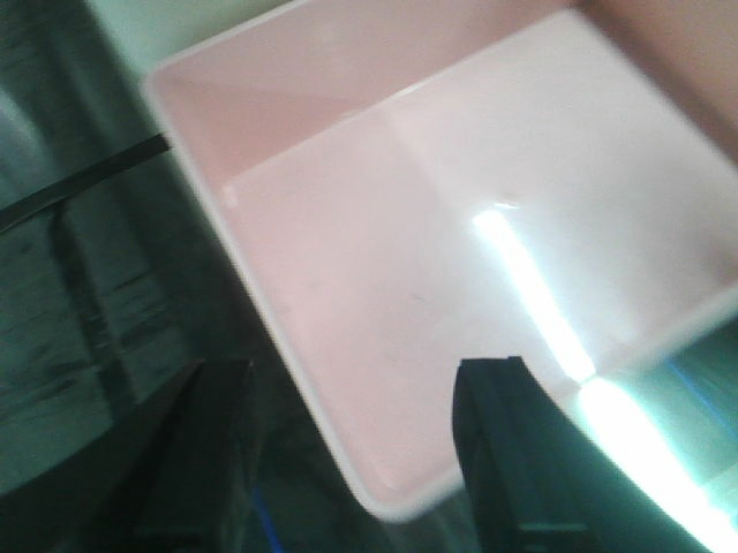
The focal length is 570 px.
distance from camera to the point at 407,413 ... 29.3 cm
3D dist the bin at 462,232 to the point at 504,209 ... 2.8 cm
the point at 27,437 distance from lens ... 30.2 cm
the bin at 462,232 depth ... 33.2 cm
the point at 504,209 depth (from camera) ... 33.5 cm
